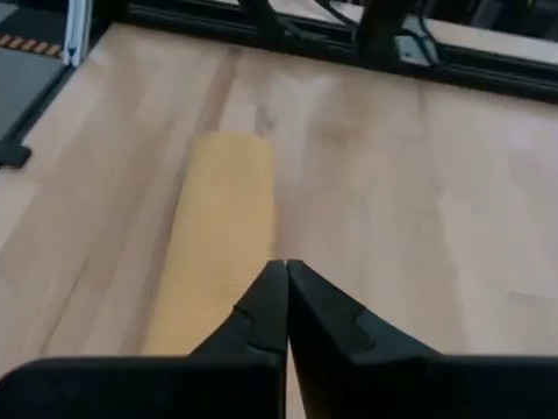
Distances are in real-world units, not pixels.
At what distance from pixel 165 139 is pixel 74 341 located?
0.665 ft

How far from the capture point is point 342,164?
1.269 feet

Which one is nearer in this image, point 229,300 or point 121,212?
point 229,300

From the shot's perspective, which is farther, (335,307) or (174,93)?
(174,93)

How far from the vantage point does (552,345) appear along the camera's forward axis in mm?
309

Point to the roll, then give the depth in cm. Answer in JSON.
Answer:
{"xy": [220, 221], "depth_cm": 30.3}

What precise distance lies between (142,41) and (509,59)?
495mm

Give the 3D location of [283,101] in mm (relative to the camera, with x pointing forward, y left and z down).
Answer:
(430, -4, -122)

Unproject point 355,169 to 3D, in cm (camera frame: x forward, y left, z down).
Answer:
(38.5, -7.5, -4.0)

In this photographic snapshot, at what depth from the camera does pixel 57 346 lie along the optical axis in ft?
0.78

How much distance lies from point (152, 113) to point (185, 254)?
7.03 inches

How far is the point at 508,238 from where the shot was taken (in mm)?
368

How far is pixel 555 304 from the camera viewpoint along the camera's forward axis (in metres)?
0.33

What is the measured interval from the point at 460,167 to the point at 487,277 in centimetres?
13.1

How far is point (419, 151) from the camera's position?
0.42 meters

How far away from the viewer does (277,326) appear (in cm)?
6.8

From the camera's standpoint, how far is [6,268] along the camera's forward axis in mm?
260

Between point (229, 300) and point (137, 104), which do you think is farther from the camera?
point (137, 104)
